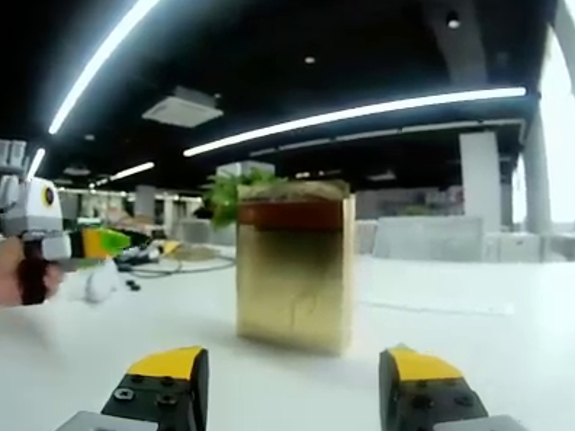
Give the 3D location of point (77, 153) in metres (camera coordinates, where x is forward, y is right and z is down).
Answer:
(5.144, -4.277, -1.262)

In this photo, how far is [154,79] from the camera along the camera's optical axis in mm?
3612

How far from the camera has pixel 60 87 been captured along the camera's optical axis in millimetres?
3364

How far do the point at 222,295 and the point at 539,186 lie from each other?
4971 millimetres

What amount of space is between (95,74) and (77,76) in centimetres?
28.5

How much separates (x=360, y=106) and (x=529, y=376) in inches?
177.42

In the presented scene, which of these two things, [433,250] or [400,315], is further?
[433,250]

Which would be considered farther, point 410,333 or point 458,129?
point 458,129

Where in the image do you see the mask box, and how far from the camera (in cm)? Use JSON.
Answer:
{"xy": [295, 270], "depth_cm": 30.2}

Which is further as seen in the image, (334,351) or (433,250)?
(433,250)

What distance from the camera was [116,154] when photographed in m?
5.372

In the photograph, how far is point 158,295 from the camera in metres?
0.493

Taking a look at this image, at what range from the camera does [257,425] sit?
0.164m

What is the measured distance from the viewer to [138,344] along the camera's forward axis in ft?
0.908

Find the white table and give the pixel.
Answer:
(553, 344)

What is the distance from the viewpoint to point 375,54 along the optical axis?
10.132ft

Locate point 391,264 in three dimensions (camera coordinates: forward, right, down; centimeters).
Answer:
(94.3, 33.2, 15.8)

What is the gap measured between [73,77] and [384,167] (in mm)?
5350

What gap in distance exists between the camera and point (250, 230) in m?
0.327
